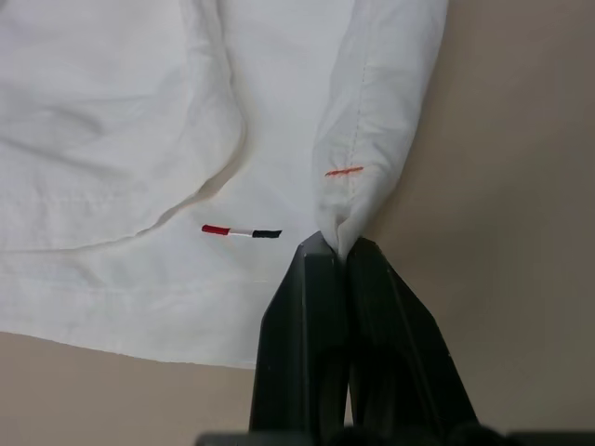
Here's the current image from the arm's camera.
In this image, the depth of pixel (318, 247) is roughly 7.5 cm.
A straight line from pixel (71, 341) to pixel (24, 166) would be 8.7 cm long.
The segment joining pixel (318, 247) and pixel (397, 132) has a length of 4.0 cm.
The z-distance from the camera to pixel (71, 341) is 16.1 cm.
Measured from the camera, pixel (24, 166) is 17.5 cm away.
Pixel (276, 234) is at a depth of 12.9 cm.
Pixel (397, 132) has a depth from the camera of 9.4 cm.
